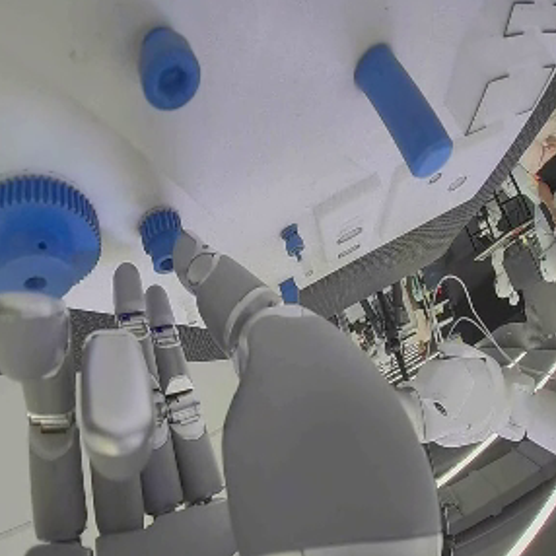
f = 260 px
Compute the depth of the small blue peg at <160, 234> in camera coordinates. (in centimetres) 11.6
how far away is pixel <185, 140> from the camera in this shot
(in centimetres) 8.9
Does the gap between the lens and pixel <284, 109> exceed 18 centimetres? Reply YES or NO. NO
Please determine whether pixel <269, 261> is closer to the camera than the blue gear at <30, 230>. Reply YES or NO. NO
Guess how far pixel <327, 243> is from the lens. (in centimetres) 23.3
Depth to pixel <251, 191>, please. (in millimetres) 138
